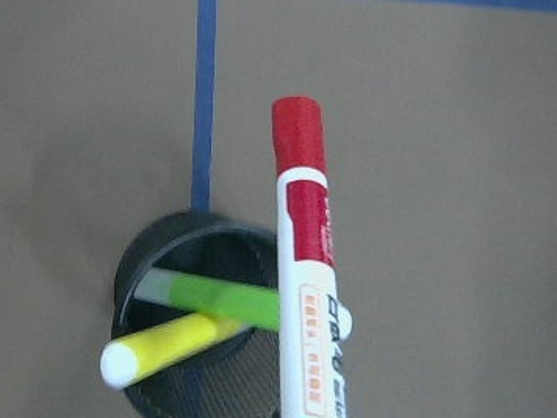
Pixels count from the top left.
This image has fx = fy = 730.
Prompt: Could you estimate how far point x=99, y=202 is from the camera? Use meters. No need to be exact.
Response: Point x=99, y=202 sits about 0.38 meters away.

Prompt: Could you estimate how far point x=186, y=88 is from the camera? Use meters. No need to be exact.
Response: Point x=186, y=88 sits about 0.39 meters away.

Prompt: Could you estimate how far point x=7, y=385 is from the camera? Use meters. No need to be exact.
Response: Point x=7, y=385 sits about 0.37 meters away.

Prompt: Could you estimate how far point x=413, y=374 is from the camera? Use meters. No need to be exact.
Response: Point x=413, y=374 sits about 0.43 meters away.

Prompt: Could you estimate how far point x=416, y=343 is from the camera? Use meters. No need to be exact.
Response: Point x=416, y=343 sits about 0.43 meters away.

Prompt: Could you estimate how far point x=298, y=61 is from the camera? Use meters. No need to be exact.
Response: Point x=298, y=61 sits about 0.41 meters away.

